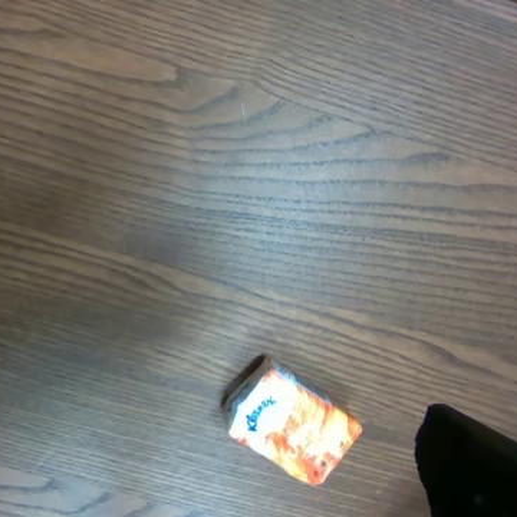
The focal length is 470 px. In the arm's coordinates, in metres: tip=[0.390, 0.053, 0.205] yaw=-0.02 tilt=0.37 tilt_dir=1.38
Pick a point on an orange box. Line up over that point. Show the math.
Orange box: pixel (286, 422)
Going straight down, the gripper lands at: (172, 282)
Error right in the image ≈ 0.072 m
Error up in the image ≈ -0.086 m
Image right, in the arm's axes = (cos(yaw), sin(yaw)) = (cos(-0.02), sin(-0.02)) = (1.000, -0.020)
Image up, in the arm's axes = (-sin(yaw), cos(yaw)) = (0.020, 1.000)
Move = error right * image right + error up * image up = 0.072 * (1.000, -0.020) + (-0.086) * (0.020, 1.000) = (0.070, -0.087) m
New position = tip + move = (0.390, 0.053) + (0.070, -0.087) = (0.460, -0.034) m
Distance to move = sqrt(0.070^2 + (-0.087)^2) = 0.112 m
Lined up already (within 0.02 m)? 0.112 >= 0.02, so no
